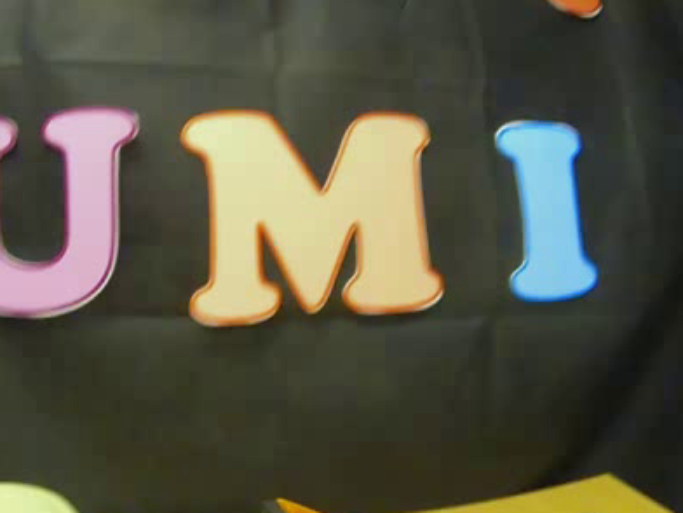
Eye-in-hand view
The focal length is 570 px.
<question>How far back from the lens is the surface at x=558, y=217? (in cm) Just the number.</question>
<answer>78.1</answer>
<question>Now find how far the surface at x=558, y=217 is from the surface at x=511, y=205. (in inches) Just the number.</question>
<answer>3.3</answer>
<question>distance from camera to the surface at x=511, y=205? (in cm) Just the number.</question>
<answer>76.8</answer>
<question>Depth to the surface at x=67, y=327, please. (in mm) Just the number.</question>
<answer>605</answer>
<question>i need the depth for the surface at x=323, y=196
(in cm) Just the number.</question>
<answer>70.0</answer>
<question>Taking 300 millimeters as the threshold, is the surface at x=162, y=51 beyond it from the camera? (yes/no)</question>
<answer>Yes</answer>
